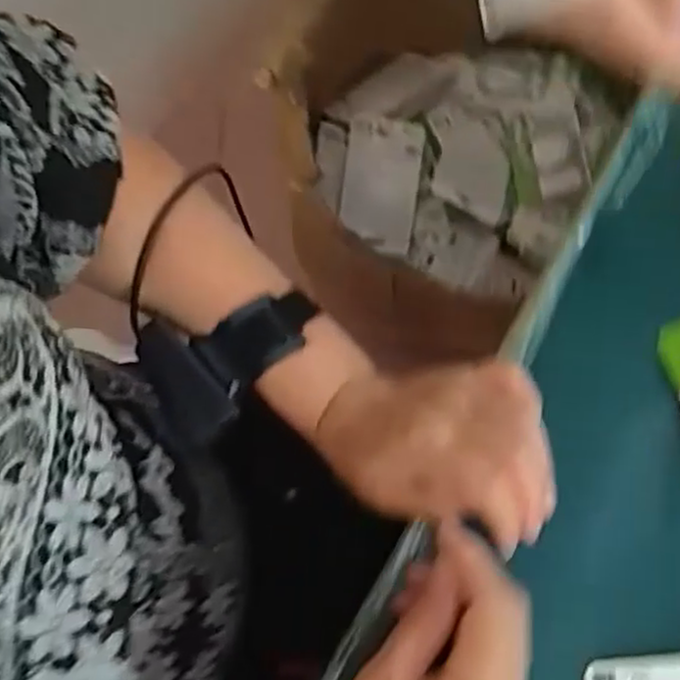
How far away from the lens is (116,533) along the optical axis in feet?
0.971

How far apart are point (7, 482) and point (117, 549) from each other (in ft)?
0.215

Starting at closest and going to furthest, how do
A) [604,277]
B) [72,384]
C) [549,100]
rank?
[72,384], [604,277], [549,100]

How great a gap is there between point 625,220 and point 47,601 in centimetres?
37.4

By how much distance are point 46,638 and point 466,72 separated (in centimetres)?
97.0

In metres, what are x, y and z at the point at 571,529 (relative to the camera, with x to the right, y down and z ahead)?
(0.140, 0.113, 0.401)

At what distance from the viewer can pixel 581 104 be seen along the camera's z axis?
949 millimetres

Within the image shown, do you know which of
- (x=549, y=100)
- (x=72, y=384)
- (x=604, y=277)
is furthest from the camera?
(x=549, y=100)

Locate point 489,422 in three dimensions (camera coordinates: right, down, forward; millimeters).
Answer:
(73, 40, 329)

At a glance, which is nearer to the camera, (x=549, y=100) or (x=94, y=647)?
(x=94, y=647)

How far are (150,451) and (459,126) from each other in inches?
28.92

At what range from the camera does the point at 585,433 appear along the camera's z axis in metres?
0.423

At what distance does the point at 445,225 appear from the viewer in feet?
3.279

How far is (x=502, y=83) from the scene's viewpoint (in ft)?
3.336

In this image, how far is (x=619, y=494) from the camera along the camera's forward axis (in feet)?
1.311

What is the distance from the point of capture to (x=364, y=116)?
99.7 cm

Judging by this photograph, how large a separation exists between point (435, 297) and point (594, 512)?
376mm

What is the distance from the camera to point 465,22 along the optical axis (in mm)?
1001

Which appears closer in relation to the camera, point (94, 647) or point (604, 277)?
point (94, 647)

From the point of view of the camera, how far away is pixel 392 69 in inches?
42.79

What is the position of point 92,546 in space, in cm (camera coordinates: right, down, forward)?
(-9.4, 8.1, 28.9)
